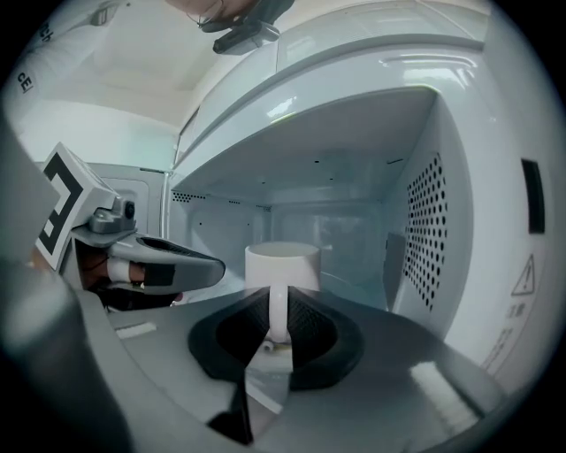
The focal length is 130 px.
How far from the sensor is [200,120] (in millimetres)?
1255

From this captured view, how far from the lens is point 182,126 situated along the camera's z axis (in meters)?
1.887

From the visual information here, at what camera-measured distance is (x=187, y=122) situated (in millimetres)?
1760

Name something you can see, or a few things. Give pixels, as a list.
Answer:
- open white microwave [371, 116]
- perforated side wall [424, 222]
- white cup [281, 264]
